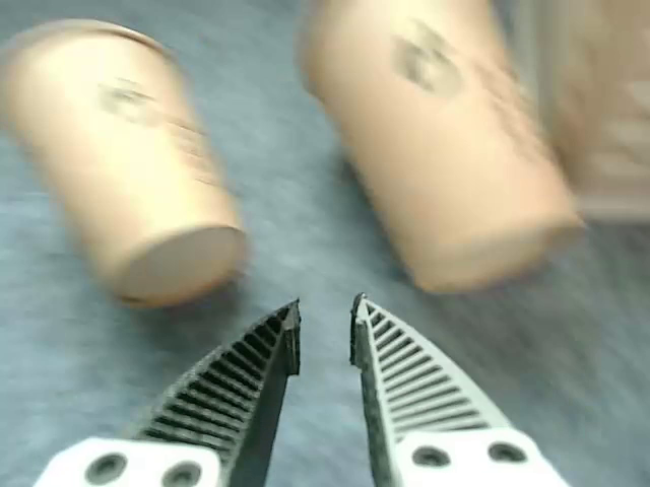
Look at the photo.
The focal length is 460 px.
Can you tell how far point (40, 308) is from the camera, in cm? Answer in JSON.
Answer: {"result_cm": 20.4}
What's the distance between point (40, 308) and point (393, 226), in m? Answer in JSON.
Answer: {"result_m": 0.160}
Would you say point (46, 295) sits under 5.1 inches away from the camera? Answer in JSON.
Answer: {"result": false}
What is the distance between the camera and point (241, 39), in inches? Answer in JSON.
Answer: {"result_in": 9.6}
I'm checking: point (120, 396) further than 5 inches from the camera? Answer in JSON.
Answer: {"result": true}
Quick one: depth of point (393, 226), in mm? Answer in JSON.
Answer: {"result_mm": 160}
